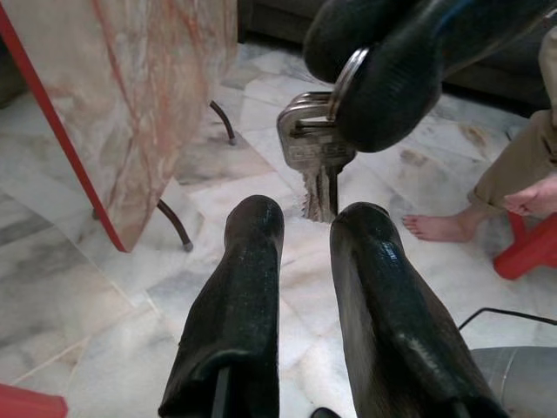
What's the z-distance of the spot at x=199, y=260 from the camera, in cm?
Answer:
95.0 centimeters.
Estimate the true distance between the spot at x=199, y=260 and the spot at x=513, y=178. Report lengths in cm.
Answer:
83.7 centimeters.
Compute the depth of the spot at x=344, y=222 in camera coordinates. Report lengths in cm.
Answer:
9.6 centimeters.
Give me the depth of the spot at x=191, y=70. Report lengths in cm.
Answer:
82.2 centimeters.
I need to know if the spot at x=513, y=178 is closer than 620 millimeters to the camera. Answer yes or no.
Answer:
No.
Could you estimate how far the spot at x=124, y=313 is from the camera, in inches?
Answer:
32.8 inches.
